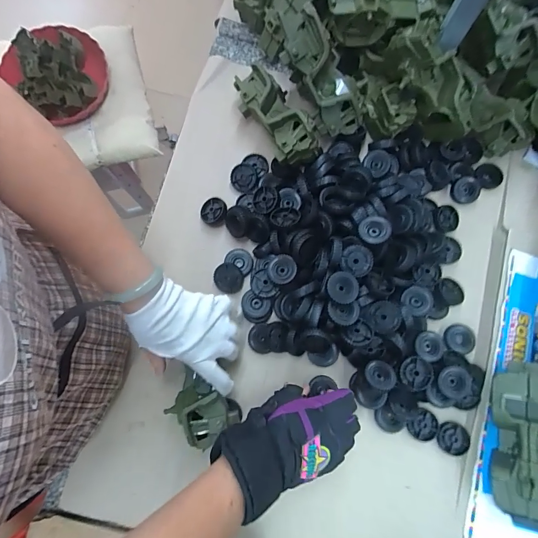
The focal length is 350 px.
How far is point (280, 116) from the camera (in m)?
0.502
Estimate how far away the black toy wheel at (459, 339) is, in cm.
50.6
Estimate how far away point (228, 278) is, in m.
0.517
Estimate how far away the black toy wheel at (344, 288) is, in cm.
45.8
